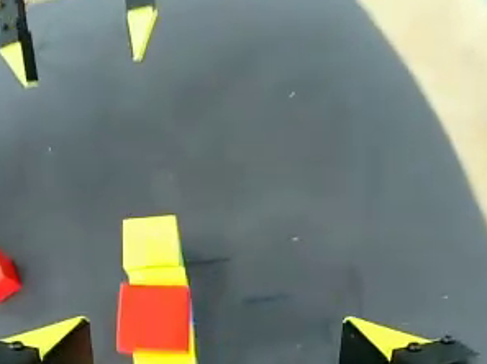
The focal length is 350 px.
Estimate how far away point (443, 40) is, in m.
1.853
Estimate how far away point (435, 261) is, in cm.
27.7
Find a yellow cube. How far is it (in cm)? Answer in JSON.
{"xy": [150, 238], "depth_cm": 18.7}
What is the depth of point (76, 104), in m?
0.356
